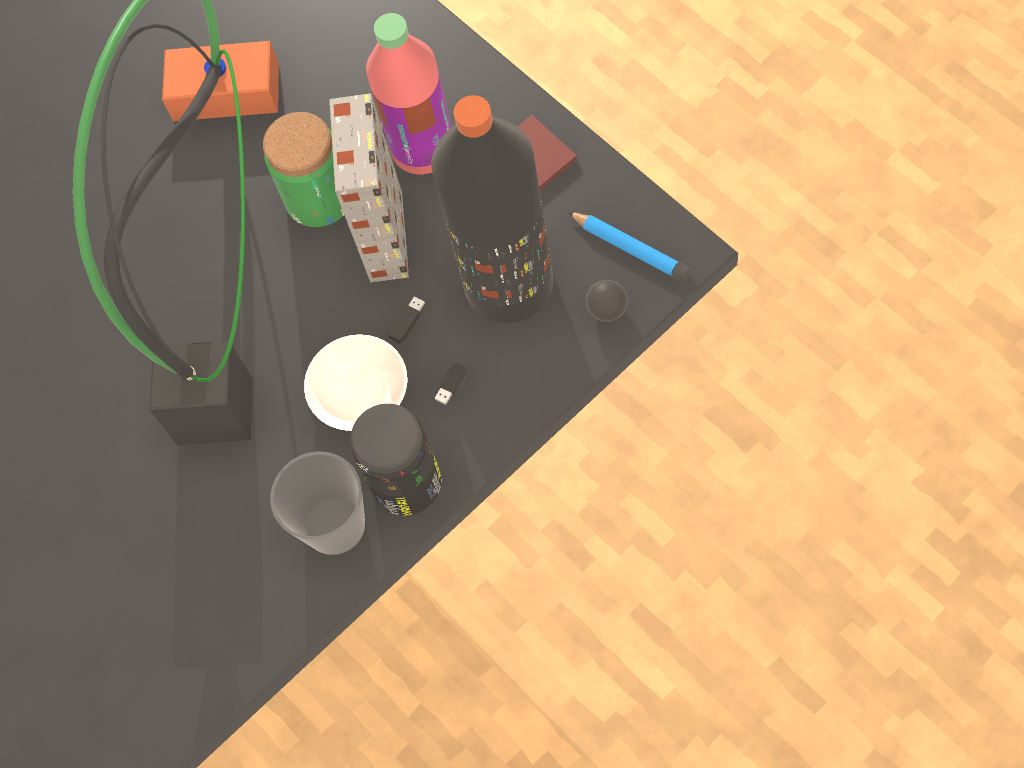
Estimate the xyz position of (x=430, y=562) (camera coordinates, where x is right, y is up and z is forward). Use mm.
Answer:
(-109, -239, 2199)

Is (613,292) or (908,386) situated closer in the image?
(613,292)

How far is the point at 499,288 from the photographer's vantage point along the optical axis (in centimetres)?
152.6

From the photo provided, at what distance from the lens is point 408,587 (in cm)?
218.8

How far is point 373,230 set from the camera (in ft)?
5.022

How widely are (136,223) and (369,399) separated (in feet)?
1.059

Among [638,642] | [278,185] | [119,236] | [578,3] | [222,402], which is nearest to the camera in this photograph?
[119,236]

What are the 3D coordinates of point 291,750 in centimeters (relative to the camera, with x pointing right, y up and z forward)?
(-28.4, -47.3, 211.8)

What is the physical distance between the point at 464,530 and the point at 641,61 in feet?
2.548

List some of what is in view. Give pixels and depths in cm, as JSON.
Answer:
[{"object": "box", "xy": [368, 187], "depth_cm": 145.9}, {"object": "bottle", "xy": [407, 94], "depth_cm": 153.6}]

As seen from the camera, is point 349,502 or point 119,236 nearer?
point 119,236

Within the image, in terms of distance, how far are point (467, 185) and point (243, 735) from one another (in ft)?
3.379

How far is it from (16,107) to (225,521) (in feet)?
1.762

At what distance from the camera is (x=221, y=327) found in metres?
1.623

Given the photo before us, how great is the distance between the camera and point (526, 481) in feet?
7.320

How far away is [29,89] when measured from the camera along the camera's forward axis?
1.756m

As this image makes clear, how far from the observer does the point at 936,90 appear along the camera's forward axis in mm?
2408

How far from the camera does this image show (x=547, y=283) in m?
1.575
